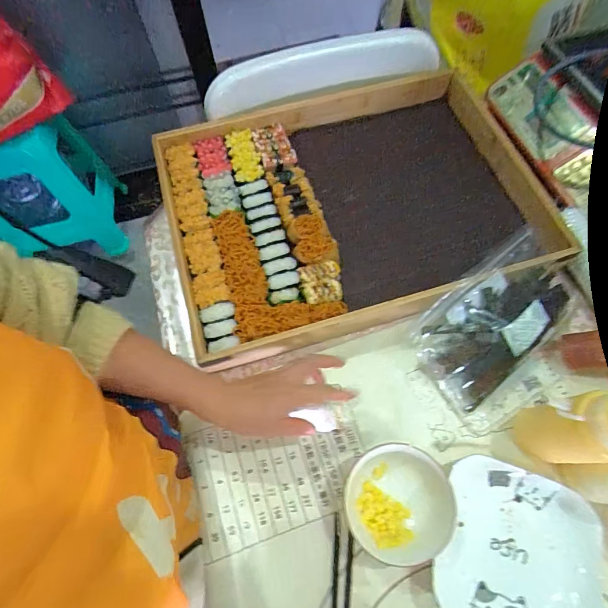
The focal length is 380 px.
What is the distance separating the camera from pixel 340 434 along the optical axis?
48.9 centimetres

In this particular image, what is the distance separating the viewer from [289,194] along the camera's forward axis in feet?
1.993

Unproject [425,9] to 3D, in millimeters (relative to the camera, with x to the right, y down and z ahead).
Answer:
(274, -667, 854)

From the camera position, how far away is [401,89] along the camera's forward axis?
2.259ft

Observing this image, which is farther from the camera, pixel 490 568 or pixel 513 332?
pixel 513 332

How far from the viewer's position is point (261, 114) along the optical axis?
64.3 centimetres

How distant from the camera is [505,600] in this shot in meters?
0.408

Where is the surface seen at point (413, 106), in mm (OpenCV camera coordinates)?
(205, -371, 707)

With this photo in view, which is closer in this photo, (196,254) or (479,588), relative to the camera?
(479,588)

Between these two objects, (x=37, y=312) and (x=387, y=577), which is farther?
(x=387, y=577)

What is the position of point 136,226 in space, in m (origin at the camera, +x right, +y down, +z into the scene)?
(-0.687, -0.316, 1.546)

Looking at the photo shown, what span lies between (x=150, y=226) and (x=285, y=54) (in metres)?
0.360

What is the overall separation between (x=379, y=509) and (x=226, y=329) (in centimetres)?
29.1

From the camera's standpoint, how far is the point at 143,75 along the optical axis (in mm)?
1311

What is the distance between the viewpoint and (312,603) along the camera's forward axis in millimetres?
422

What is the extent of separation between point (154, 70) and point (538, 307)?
4.588ft

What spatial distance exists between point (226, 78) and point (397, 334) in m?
0.492

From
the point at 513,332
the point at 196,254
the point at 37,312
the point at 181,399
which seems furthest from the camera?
the point at 196,254

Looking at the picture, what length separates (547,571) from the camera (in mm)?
420

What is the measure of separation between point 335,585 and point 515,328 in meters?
0.382

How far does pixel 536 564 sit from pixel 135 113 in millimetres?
1716

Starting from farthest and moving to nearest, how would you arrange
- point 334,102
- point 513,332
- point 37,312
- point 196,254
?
point 334,102 → point 196,254 → point 513,332 → point 37,312

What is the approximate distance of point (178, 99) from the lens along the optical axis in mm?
1428
